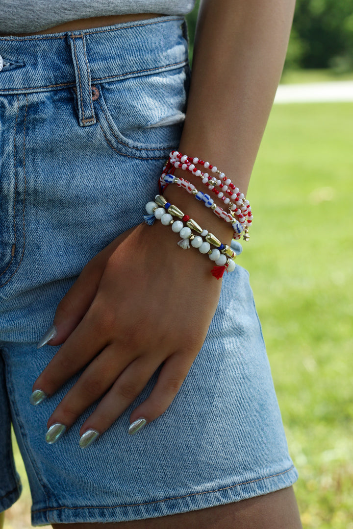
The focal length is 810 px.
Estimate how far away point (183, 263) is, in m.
0.517
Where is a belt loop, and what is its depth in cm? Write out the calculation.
Location: (82, 79)
Opposite edges: (77, 35), (87, 125)
Size in the image = sqrt((87 - 77)^2 + (125 - 35)^2) = 91 px
Real size: about 5.8 cm
Distance from the camera = focal length * real size / size in the image = 810 * 5.8 / 91 = 51.6 cm
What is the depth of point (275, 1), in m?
0.546
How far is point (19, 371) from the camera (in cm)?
56.1
